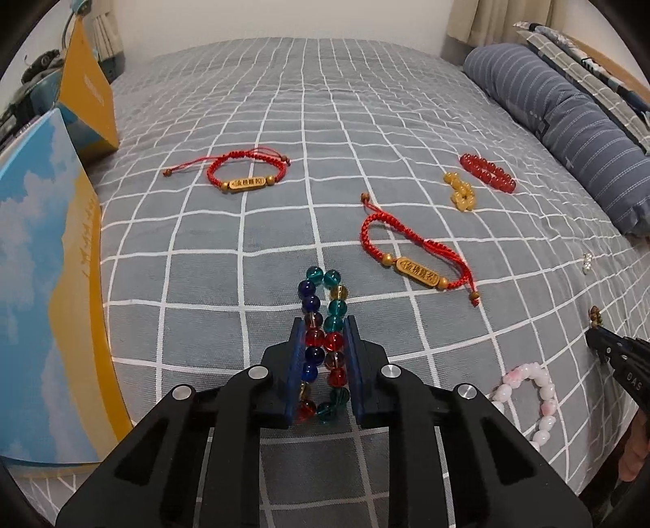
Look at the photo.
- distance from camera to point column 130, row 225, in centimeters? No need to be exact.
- roughly 16 centimeters
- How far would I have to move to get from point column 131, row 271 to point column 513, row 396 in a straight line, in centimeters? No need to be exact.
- roughly 26 centimeters
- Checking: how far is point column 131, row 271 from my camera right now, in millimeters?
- roughly 134 millimeters
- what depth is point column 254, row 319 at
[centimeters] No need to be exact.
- roughly 13 centimeters
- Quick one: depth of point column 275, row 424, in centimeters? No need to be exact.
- roughly 6 centimeters
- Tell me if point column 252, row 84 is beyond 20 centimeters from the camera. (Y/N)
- Y
